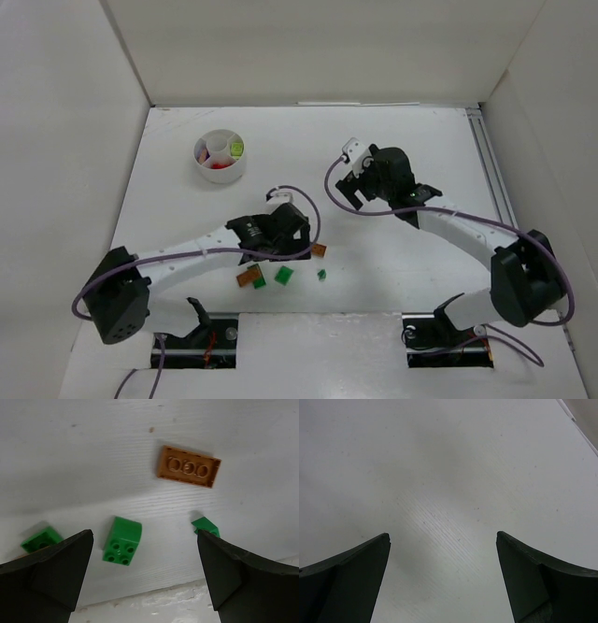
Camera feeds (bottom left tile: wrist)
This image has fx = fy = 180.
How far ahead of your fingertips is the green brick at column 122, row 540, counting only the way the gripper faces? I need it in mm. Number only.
18

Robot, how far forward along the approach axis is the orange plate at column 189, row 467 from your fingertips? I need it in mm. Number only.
76

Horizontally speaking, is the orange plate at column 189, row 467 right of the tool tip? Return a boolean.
True

